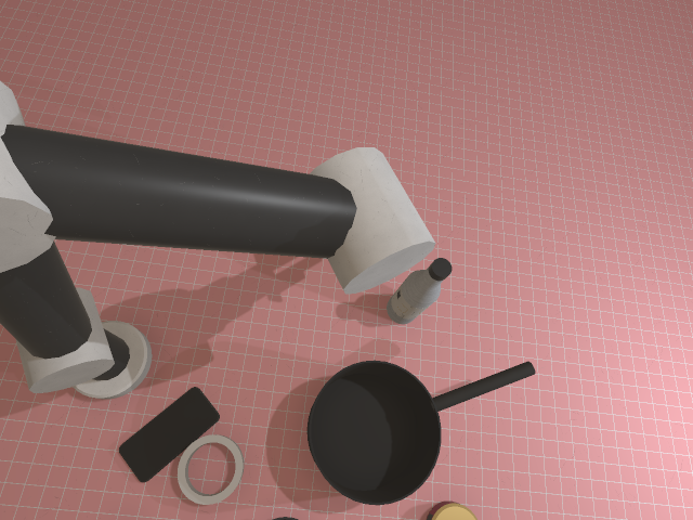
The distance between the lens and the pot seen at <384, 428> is 0.76 m.
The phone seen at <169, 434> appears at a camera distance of 0.71 m.
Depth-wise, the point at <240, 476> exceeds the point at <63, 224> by 0.40 m.
